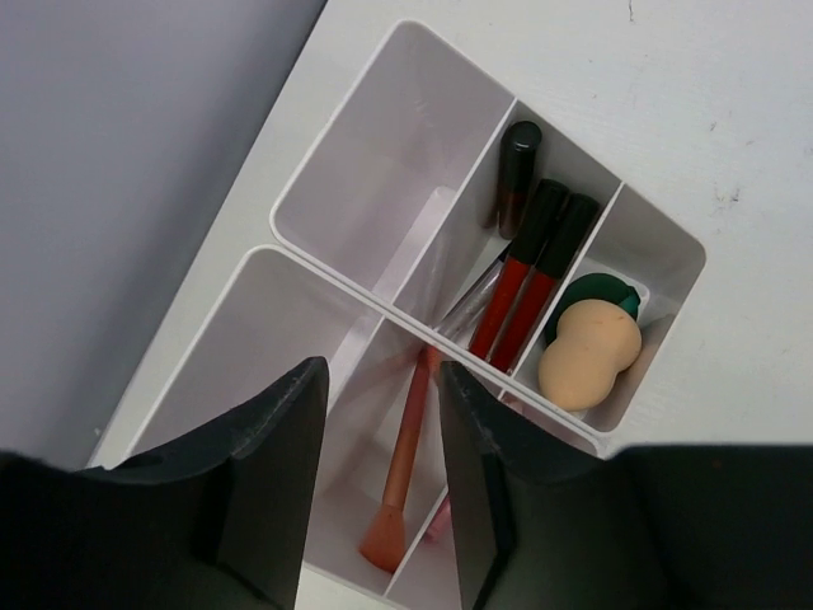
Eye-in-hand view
Someone told to hand over the right one of the dark green disc at (597, 290) and the orange-pink stick at (404, 458), as seen in this photo, gives the dark green disc at (597, 290). Was that wrong? -> no
Were the beige sponge at (587, 353) moved across to the gripper's other side, would it appear left of the gripper in the image? -> yes
For someone looking through this camera's viewfinder, is the dark green disc at (597, 290) on their right or left? -> right
Viewing this photo upside down, on which side of the beige sponge at (587, 353) does the orange-pink stick at (404, 458) appear: left or right? -> right
